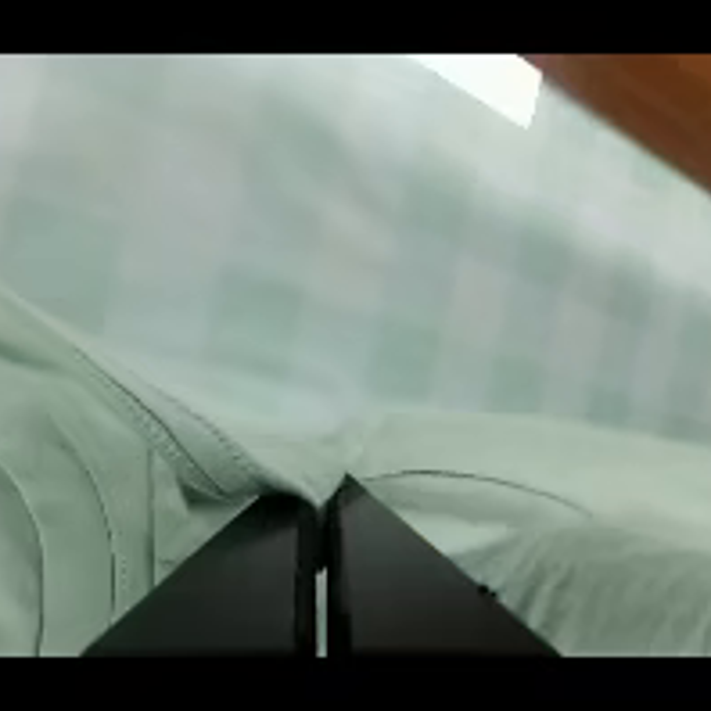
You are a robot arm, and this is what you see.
The spot at <623, 210> — depth? Roughly is fine. The depth is 47 cm.
How far from the camera would you say the spot at <292, 346> is? Roughly is fine. Roughly 34 cm.
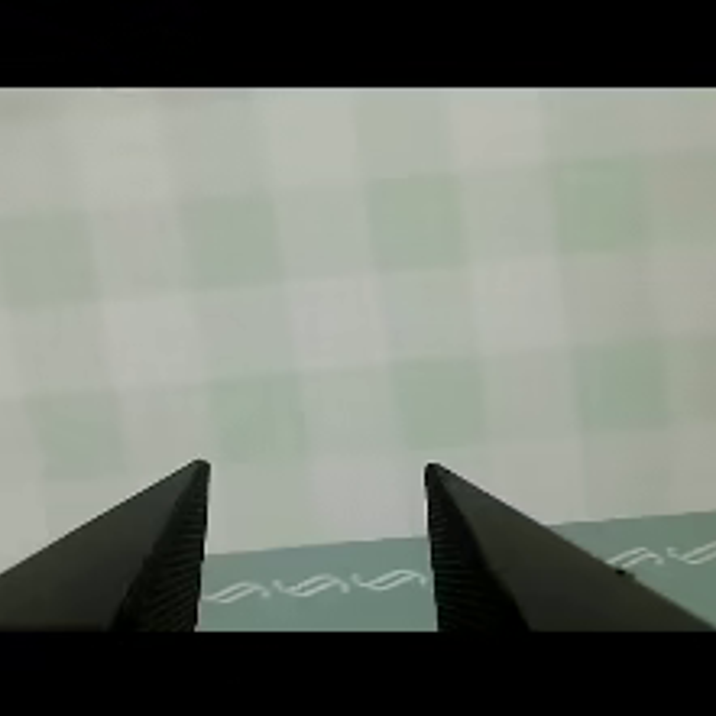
The spot at <302, 578> — depth? Roughly is fine. The depth is 34 cm.
How far from the camera would you say the spot at <79, 173> is? Roughly is fine. Roughly 32 cm.
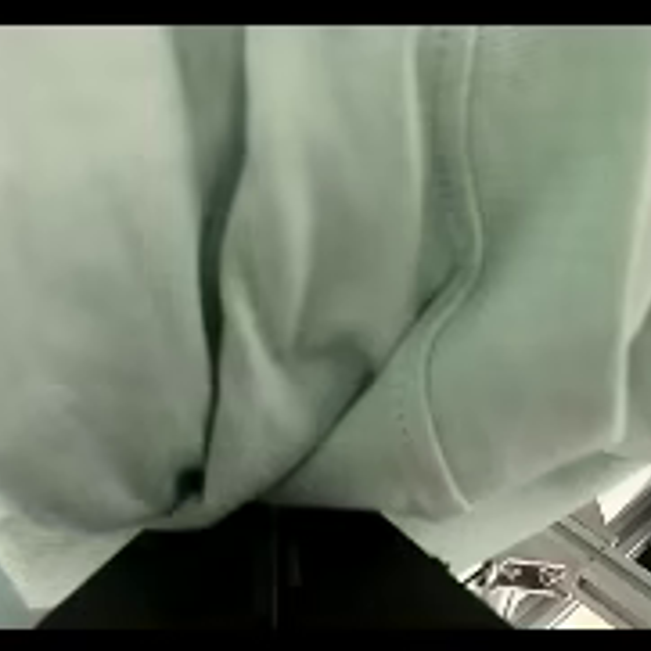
The spot at <552, 577> — depth? Roughly is fine. The depth is 37 cm.
How far from the camera would you say the spot at <516, 584> is? Roughly is fine. Roughly 37 cm.
